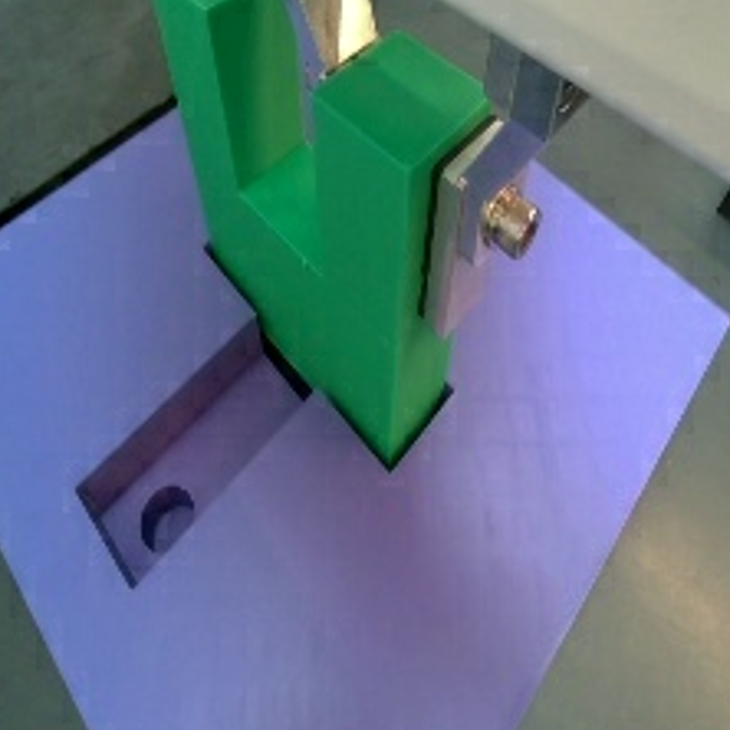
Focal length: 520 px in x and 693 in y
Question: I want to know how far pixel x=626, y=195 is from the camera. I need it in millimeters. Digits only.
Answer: 305

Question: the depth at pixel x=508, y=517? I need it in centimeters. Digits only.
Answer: 17

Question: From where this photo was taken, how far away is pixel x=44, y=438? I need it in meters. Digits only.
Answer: 0.17

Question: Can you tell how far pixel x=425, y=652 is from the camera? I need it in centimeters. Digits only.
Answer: 15

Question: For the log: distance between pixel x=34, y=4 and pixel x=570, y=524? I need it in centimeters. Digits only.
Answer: 33

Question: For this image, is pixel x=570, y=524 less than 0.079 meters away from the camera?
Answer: No.

